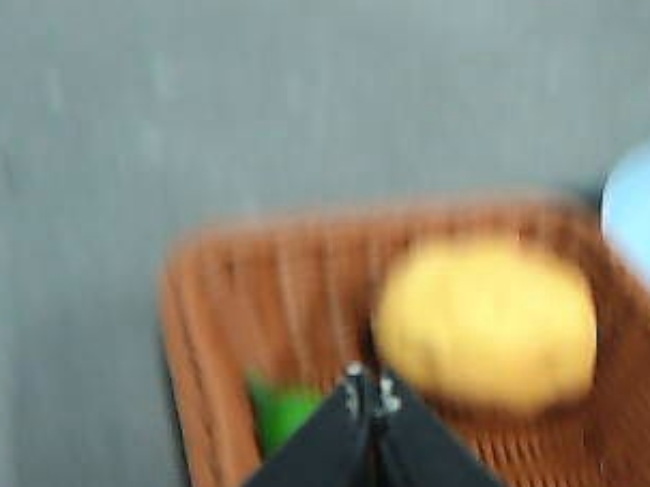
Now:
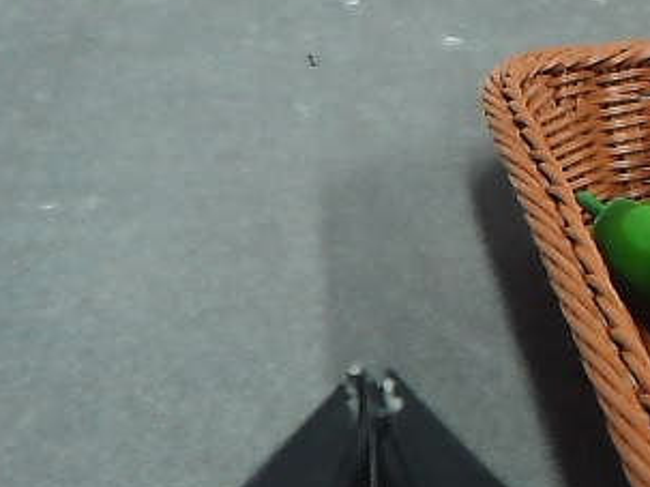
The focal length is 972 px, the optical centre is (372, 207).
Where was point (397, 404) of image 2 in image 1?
on the gripper
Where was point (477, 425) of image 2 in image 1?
out of view
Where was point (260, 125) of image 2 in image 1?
out of view
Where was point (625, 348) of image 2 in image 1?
out of view
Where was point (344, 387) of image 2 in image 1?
on the gripper
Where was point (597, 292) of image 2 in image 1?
out of view
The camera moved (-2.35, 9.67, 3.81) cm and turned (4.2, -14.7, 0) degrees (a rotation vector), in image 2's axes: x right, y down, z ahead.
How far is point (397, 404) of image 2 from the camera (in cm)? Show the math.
In image 1: it moves with the camera, so can't triangulate
Depth by eye ≈ 11.9 cm
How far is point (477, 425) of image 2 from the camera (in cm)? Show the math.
In image 1: out of view, so can't triangulate
Depth by eye ≈ 28.4 cm
